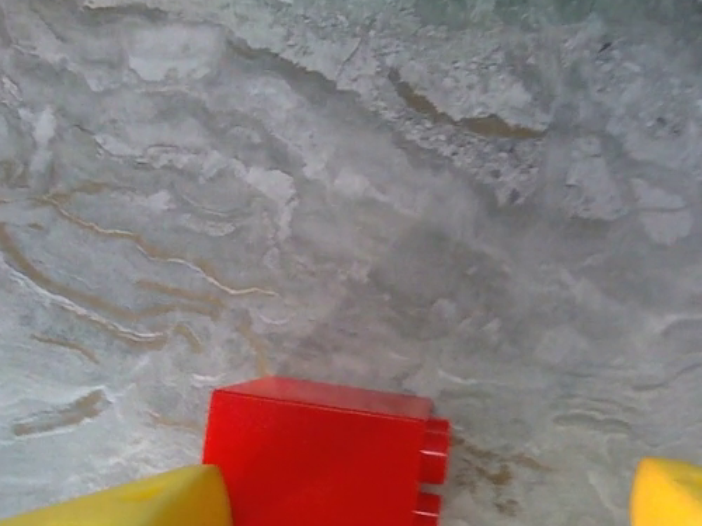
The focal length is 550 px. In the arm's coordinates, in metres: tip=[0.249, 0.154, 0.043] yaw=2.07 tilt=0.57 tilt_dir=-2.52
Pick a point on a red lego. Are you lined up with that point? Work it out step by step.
Red lego: at (316, 486)
Where the gripper would land: (429, 489)
Offset right in the picture ≈ -0.019 m
Offset up in the picture ≈ 0.000 m
Picture right, in the arm's axes = (cos(yaw), sin(yaw)) = (cos(2.07), sin(2.07)) = (-0.479, 0.878)
Picture up, in the arm's axes = (-sin(yaw), cos(yaw)) = (-0.878, -0.479)
Move = offset right * picture right + offset up * picture up = -0.019 * (-0.479, 0.878) + 0.000 * (-0.878, -0.479) = (0.009, -0.017) m
Goal = tip + move = (0.249, 0.154) + (0.009, -0.017) = (0.258, 0.137) m
Distance to move = sqrt(0.009^2 + (-0.017)^2) = 0.019 m
Lined up (within 0.02 m)? 0.019 < 0.02, so yes
